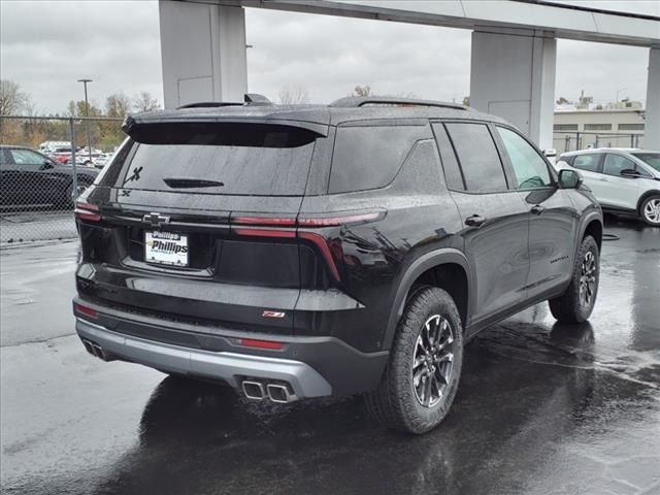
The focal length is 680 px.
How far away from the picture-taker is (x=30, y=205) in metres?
15.8

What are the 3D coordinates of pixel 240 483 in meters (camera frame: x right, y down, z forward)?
(-0.45, 1.19, 3.43)

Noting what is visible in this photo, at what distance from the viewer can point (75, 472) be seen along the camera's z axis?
3568 millimetres

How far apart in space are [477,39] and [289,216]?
17924 mm

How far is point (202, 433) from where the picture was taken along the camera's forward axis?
4.02 metres

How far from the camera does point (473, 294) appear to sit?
14.1ft

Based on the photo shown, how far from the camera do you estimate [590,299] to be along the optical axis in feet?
20.8

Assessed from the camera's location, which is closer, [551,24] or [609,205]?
[609,205]

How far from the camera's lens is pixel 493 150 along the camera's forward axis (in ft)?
15.9

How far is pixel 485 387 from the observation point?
15.5ft

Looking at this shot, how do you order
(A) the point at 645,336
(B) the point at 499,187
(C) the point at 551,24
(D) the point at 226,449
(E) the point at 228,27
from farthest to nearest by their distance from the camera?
(C) the point at 551,24 > (E) the point at 228,27 > (A) the point at 645,336 > (B) the point at 499,187 > (D) the point at 226,449

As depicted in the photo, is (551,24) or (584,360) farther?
(551,24)

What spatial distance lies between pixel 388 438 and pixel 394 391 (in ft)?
1.33

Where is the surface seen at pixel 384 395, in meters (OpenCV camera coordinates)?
(0.30, 0.81, 3.70)

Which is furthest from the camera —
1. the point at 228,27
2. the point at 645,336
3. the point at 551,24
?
the point at 551,24

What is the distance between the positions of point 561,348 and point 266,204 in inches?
133

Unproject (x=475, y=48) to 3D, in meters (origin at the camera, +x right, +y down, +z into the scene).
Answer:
(4.21, -5.73, 19.59)

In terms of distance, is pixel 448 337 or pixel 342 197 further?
pixel 448 337

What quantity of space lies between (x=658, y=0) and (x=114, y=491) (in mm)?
21594

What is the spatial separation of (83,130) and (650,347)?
21311 millimetres

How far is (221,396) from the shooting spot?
15.0 ft

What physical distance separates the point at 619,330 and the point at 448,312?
2860 mm

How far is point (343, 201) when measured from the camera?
3.36 m
